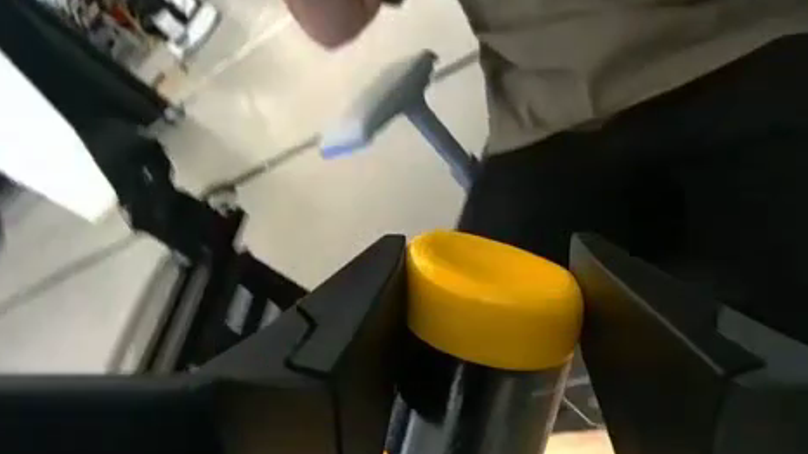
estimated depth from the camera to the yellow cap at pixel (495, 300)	0.086 m.
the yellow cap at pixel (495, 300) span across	0.029 m.
